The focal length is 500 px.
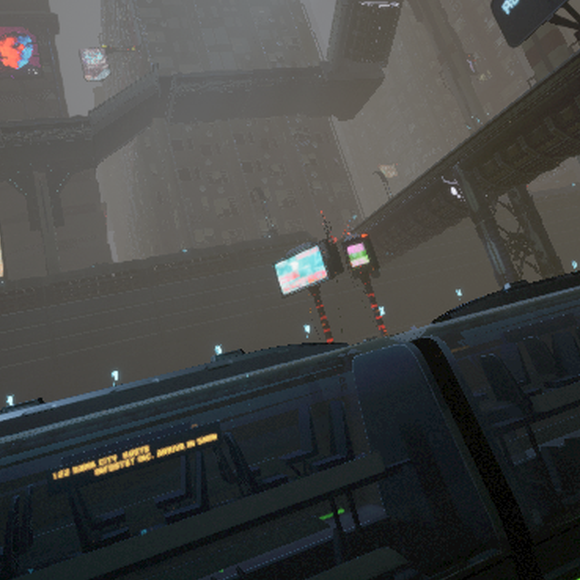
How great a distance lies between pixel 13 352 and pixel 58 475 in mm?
25028

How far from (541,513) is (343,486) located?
3307 mm

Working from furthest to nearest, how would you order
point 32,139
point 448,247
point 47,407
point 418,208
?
point 448,247 > point 32,139 > point 418,208 > point 47,407

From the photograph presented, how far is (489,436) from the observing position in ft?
23.5

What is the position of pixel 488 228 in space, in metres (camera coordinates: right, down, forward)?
(8.80, -2.90, 23.22)

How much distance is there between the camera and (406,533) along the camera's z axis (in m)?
8.93

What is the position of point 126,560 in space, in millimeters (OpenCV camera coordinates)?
(-1723, 2766, 5460)

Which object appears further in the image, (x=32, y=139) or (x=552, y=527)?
(x=32, y=139)

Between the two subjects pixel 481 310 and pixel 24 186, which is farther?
pixel 24 186

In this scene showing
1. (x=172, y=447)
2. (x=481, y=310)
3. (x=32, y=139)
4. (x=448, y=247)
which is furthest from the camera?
(x=448, y=247)

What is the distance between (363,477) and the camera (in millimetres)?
6548

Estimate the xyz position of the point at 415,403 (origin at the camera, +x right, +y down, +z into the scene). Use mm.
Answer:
(1758, 1561, 7604)

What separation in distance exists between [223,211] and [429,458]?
131 feet

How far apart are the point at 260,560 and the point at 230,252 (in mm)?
23022

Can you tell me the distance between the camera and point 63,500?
11161 mm

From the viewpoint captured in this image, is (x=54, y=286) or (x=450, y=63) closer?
(x=54, y=286)

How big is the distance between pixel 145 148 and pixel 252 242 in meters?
20.7

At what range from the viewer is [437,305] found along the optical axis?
37125mm

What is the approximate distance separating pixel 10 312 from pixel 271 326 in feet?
50.6

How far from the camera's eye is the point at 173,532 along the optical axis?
18.6ft

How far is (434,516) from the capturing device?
7813mm

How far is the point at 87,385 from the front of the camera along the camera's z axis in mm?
28014

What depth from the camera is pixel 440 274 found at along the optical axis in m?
37.7
